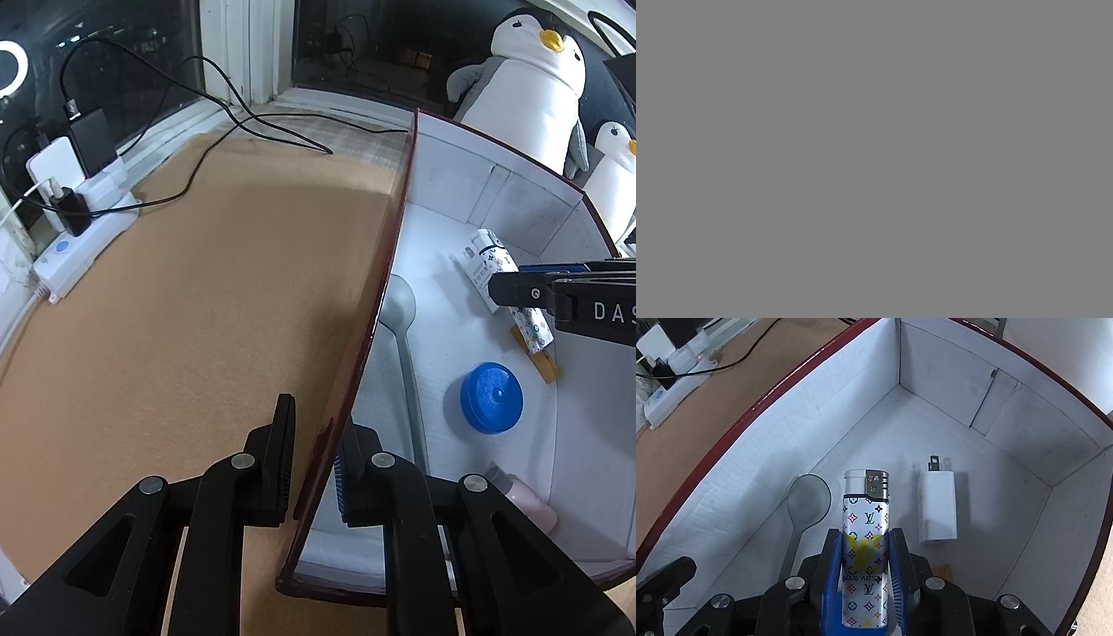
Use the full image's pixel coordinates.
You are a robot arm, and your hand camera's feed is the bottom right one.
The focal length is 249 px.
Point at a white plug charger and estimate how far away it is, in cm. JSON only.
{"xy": [937, 510], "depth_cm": 15.3}
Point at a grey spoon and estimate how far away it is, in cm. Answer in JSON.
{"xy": [809, 500], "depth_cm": 18.7}
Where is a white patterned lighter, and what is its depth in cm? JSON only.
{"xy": [865, 510], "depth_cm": 12.0}
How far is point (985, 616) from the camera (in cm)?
6.3
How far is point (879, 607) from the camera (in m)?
0.108
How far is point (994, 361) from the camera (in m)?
0.139
